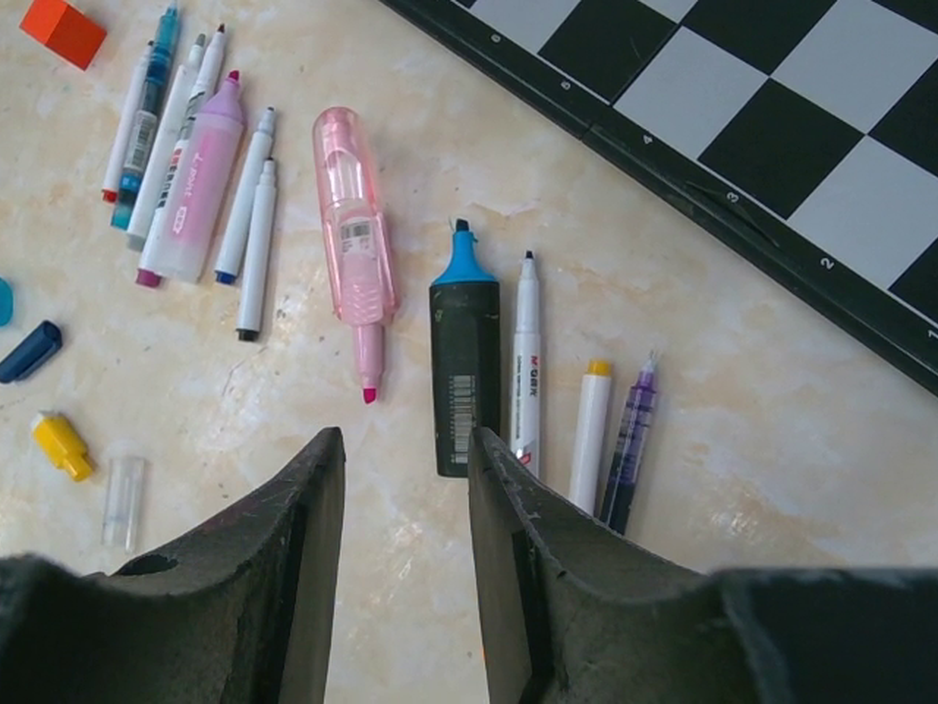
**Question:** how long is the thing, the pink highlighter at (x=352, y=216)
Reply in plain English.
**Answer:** close to 11.3 cm

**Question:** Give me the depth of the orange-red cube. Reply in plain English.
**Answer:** The orange-red cube sits about 32.3 cm away.

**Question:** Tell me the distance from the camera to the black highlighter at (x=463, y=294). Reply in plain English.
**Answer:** About 24.0 cm from the camera.

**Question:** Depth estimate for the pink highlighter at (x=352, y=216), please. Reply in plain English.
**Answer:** 25.7 cm from the camera.

